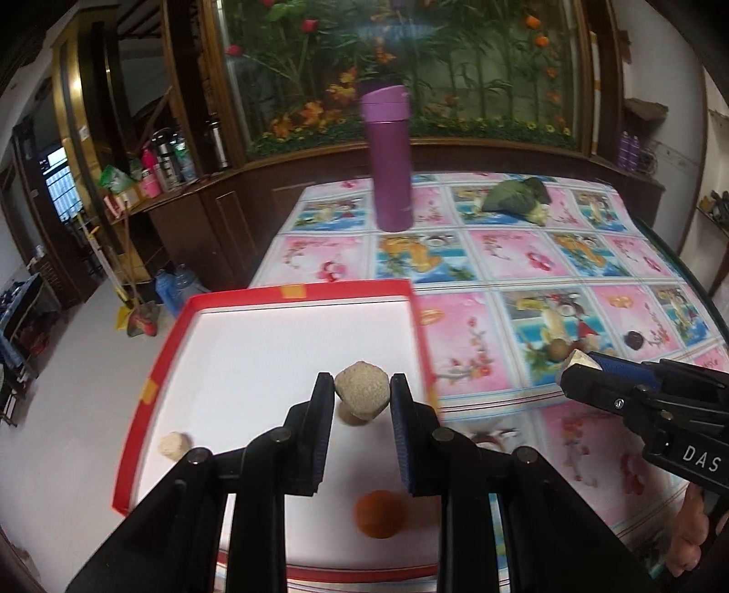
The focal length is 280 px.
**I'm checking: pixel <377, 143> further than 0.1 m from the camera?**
yes

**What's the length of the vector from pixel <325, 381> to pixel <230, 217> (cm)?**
~141.3 cm

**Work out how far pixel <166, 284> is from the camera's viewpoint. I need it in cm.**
~129.3 cm

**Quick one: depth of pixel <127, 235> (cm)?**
~125.7 cm

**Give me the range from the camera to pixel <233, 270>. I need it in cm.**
~142.7 cm

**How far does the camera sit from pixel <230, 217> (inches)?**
~49.9 in

